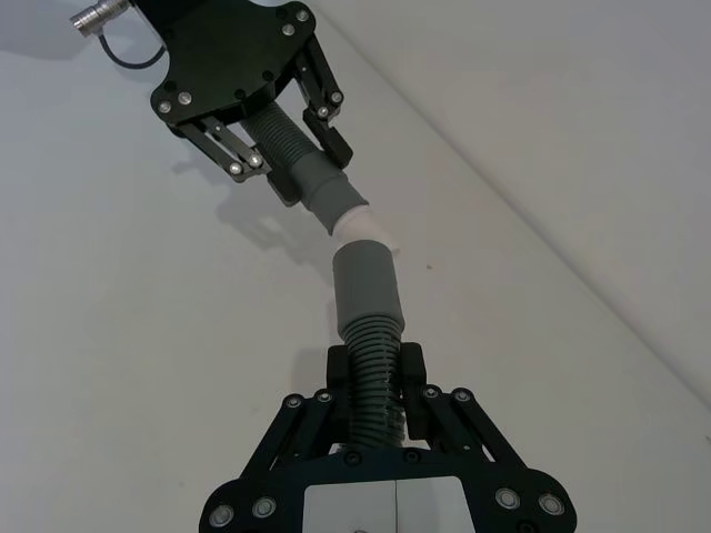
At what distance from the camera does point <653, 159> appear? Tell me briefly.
Looks like 0.380 meters.

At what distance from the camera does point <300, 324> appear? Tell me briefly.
Looks like 0.307 meters.

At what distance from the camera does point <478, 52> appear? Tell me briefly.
Looks like 0.459 meters.

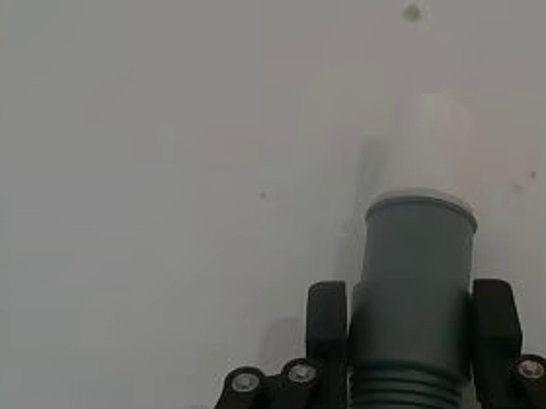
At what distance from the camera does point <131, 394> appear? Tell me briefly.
Looks like 0.195 meters.

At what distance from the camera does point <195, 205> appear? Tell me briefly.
Looks like 0.215 meters.

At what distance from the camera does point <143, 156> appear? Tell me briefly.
Looks like 0.230 meters.

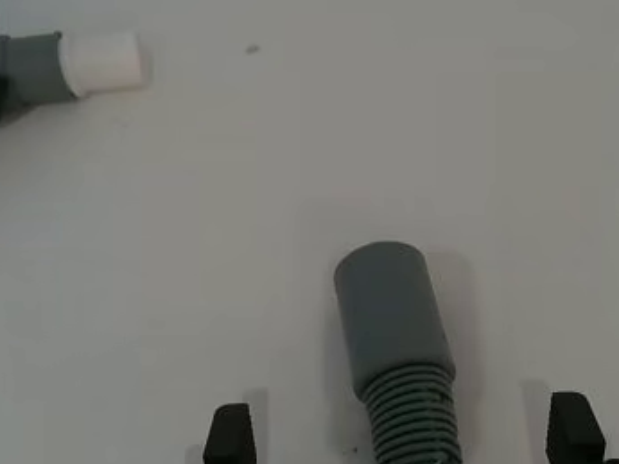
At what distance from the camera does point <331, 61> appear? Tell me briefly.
Looks like 0.280 meters.

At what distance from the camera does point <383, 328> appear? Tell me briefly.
Looks like 0.172 meters.

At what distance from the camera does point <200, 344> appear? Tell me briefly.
Looks like 0.210 meters.

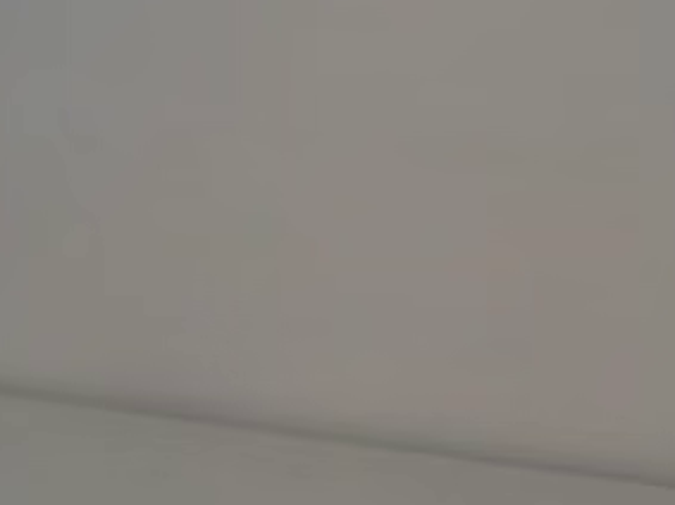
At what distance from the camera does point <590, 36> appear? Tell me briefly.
Looks like 0.423 meters.

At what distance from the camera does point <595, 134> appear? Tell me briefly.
Looks like 0.435 meters.

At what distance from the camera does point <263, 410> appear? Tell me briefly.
Looks like 0.532 meters.

